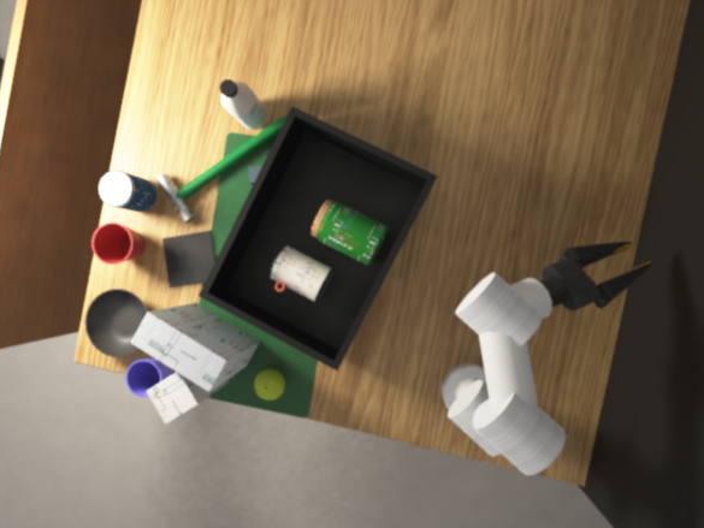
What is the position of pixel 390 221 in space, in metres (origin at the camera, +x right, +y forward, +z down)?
(0.077, 1.077, -0.086)

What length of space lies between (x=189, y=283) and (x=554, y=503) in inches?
63.88

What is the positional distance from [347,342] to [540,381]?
40.3cm

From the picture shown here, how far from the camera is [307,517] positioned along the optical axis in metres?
2.040

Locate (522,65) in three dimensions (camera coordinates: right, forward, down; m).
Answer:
(0.338, 1.061, -0.395)

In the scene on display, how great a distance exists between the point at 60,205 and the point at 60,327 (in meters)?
0.334

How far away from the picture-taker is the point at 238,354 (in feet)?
3.107

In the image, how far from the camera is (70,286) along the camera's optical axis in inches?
53.50

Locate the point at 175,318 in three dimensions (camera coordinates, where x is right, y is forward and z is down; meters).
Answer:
(-0.321, 0.935, 0.098)

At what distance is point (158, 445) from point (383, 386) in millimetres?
1400

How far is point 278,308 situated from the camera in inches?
43.11

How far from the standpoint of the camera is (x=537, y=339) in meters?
1.059

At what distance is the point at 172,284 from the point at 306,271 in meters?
0.313

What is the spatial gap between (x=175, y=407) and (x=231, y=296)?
0.255 m

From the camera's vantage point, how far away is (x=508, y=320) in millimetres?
739

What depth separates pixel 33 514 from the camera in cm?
212.8

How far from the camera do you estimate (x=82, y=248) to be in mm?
1378

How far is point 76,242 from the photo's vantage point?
4.417ft
